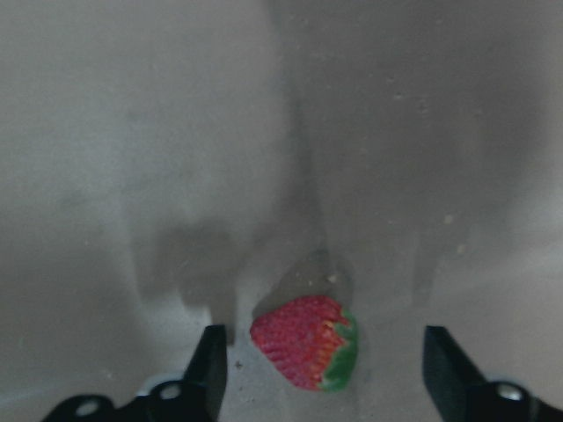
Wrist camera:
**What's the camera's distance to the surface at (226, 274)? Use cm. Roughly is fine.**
~15 centimetres

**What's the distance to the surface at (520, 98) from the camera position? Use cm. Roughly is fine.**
~15 centimetres

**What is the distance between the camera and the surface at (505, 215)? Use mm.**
~163 millimetres

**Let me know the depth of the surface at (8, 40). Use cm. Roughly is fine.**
~12 centimetres

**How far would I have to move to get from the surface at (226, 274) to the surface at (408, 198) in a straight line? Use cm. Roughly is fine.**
~7 centimetres

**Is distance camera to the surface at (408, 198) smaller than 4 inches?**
Nope

